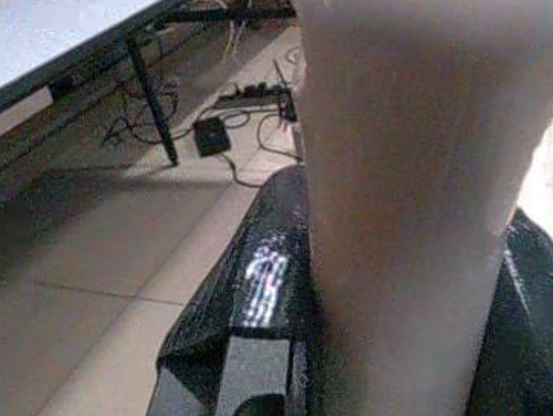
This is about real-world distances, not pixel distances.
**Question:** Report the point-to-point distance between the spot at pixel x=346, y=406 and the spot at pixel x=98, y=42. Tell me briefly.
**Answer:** Looks like 27.4 in.

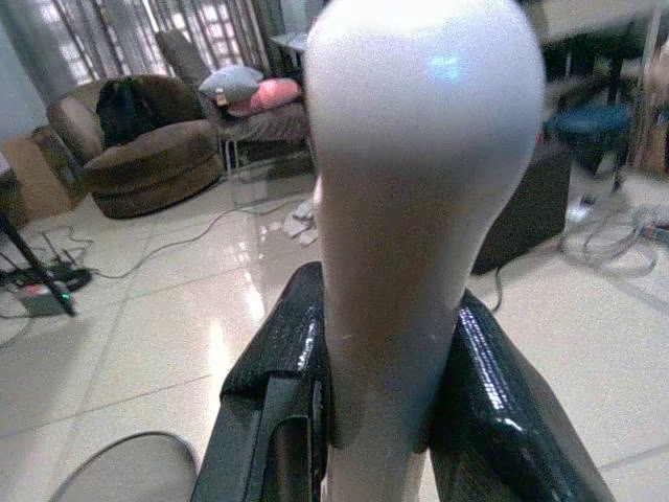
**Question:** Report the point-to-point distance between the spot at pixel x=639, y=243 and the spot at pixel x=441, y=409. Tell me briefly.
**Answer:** Looks like 56.5 in.

